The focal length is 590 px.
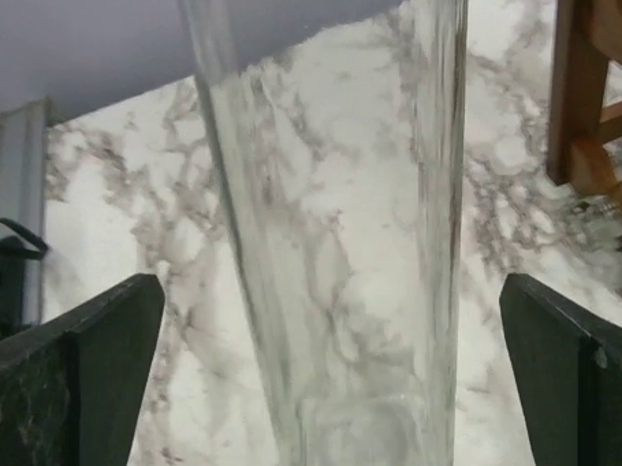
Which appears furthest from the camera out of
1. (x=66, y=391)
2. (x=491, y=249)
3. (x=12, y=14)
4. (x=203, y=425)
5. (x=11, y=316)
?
(x=12, y=14)

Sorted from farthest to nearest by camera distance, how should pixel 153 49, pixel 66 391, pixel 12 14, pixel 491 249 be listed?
pixel 153 49 > pixel 12 14 > pixel 491 249 > pixel 66 391

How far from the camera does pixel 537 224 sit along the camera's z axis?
0.372 m

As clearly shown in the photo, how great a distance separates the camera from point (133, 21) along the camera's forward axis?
1.883 ft

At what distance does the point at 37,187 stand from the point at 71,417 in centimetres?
46.6

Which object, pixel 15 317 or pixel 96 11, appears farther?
pixel 96 11

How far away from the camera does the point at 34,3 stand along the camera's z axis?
54.1cm

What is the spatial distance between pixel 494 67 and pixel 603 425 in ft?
1.449

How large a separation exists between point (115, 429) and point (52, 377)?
30 millimetres

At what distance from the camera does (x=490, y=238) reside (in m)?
0.375

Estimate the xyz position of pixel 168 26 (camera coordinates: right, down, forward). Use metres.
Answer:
(-0.138, -0.203, 0.585)

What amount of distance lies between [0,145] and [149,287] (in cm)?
51.3

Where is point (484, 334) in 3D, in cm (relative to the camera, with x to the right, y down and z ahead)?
(10.0, 5.8, 33.5)

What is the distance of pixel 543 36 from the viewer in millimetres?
493

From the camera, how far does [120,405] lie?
12.6cm

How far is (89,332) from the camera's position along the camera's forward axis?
0.365 feet

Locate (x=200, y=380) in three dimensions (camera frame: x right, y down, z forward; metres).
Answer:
(-0.065, 0.088, 0.363)

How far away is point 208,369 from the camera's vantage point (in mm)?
366

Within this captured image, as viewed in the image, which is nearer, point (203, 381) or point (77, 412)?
point (77, 412)

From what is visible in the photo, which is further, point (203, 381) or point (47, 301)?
point (47, 301)

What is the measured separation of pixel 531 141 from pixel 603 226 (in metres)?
0.099

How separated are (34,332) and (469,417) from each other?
25.2 cm

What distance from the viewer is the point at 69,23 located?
562mm
